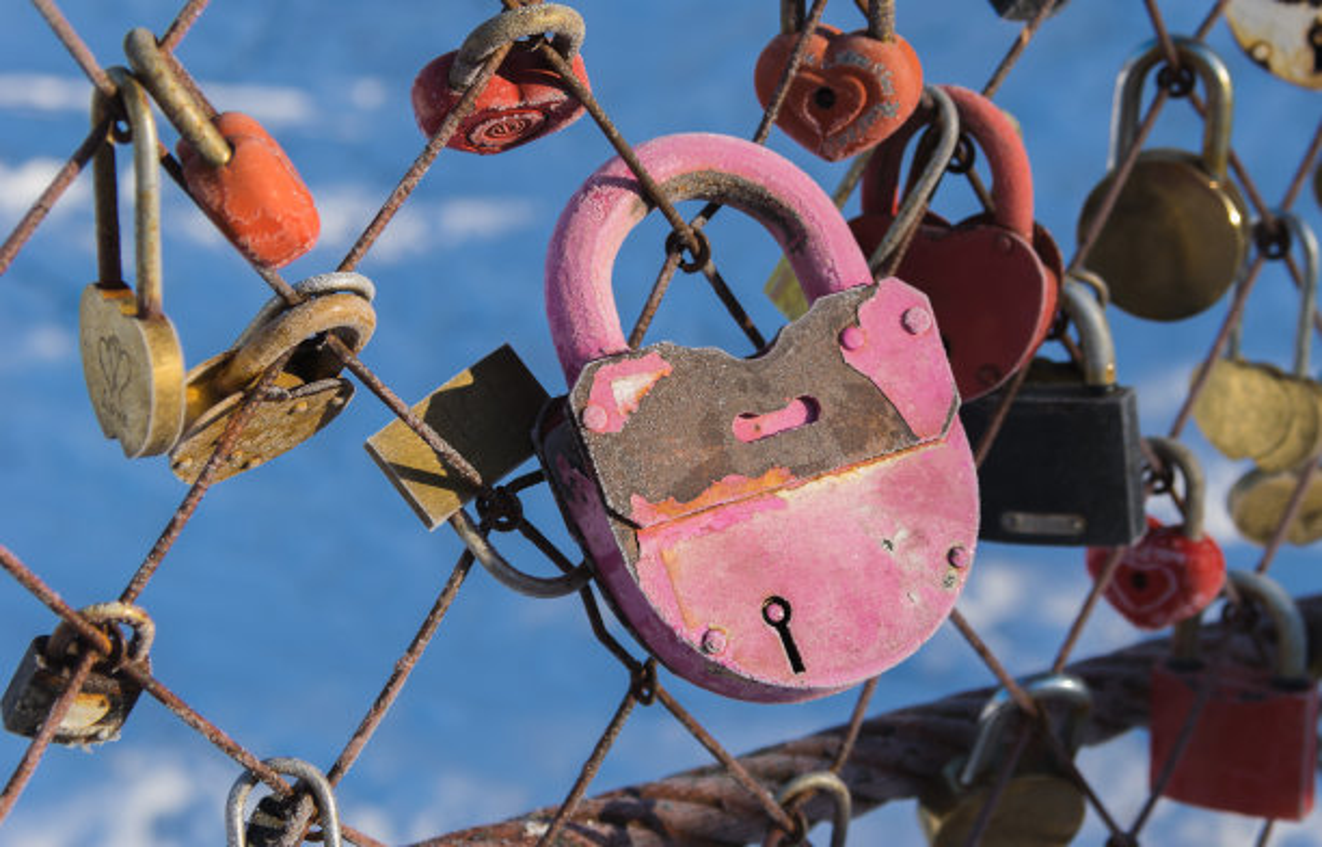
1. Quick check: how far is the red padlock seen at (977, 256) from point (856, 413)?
~9.8 cm
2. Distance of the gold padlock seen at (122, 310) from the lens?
~55.2 cm
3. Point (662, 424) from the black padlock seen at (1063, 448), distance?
~18.7 cm
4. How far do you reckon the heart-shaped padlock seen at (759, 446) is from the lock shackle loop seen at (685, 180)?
~6.4 cm
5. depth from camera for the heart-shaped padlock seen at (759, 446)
~60.0 cm
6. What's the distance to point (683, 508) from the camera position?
~59.1 cm
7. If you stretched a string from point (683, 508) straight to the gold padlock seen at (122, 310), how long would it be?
~12.3 cm
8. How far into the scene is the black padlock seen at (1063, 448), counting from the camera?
~74.6 cm
